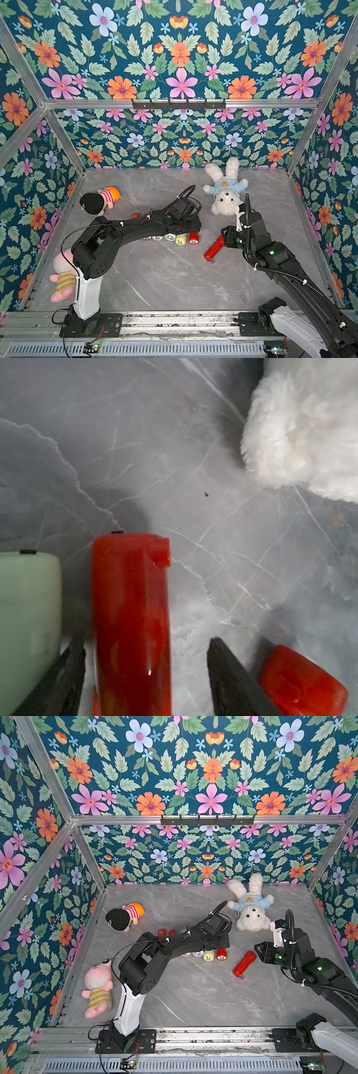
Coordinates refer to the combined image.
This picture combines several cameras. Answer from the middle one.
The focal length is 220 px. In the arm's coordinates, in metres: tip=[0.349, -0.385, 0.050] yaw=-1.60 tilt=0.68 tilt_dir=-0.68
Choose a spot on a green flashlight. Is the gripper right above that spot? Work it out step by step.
Green flashlight: pixel (0, 616)
Where the gripper would land: (151, 648)
Error right in the picture ≈ -0.055 m
Error up in the picture ≈ 0.022 m
Picture right, in the arm's axes = (cos(yaw), sin(yaw)) = (cos(-1.60), sin(-1.60)) = (-0.029, -1.000)
Picture up, in the arm's axes = (-sin(yaw), cos(yaw)) = (1.000, -0.029)
Move = error right × picture right + error up × picture up = -0.055 × (-0.029, -1.000) + 0.022 × (1.000, -0.029) = (0.024, 0.054) m
Target = tip + move = (0.349, -0.385) + (0.024, 0.054) = (0.373, -0.331) m
Distance to move = √(0.024² + 0.054²) = 0.059 m
Lined up (within 0.02 m)? 0.059 ≥ 0.02, so no
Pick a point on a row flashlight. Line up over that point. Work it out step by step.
Row flashlight: pixel (131, 599)
Where the gripper would land: (151, 648)
Error right in the picture ≈ -0.011 m
Error up in the picture ≈ 0.023 m
Picture right, in the arm's axes = (cos(yaw), sin(yaw)) = (cos(-1.60), sin(-1.60)) = (-0.029, -1.000)
Picture up, in the arm's axes = (-sin(yaw), cos(yaw)) = (1.000, -0.029)
Move = error right × picture right + error up × picture up = -0.011 × (-0.029, -1.000) + 0.023 × (1.000, -0.029) = (0.023, 0.010) m
Target = tip + move = (0.349, -0.385) + (0.023, 0.010) = (0.372, -0.375) m
Distance to move = √(0.023² + 0.010²) = 0.025 m
Already lined up (within 0.02 m)? 0.025 ≥ 0.02, so no
